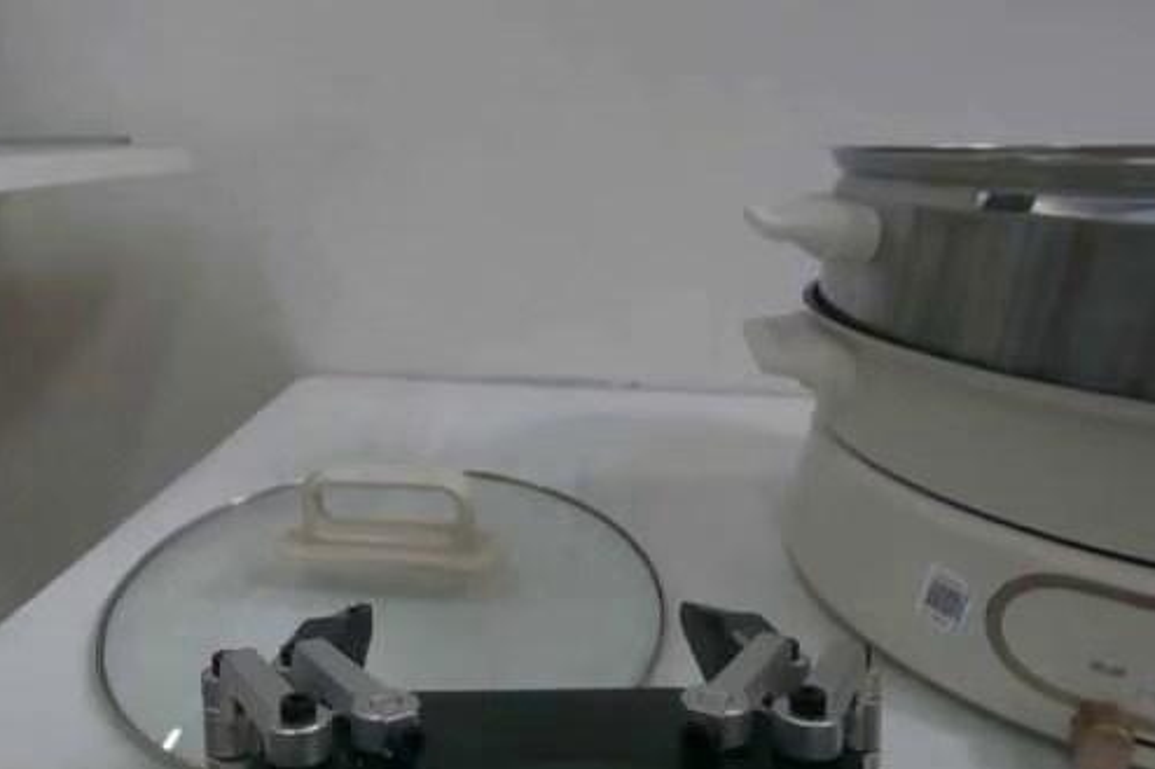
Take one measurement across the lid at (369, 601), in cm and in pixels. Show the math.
True size: about 28.6 cm
Edge pixels: (97, 660), (636, 544)
Size in the image = sqrt((636 - 97)^2 + (660 - 544)^2) = 551 px
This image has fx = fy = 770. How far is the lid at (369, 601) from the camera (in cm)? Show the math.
Distance = focal length * true size / size in the image = 770 * 28.6 / 551 = 40.0 cm
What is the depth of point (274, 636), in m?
0.366
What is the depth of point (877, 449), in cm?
33.7
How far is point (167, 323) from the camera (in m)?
0.762
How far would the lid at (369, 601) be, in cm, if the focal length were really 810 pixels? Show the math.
Distance = focal length * true size / size in the image = 810 * 28.6 / 551 = 42.0 cm
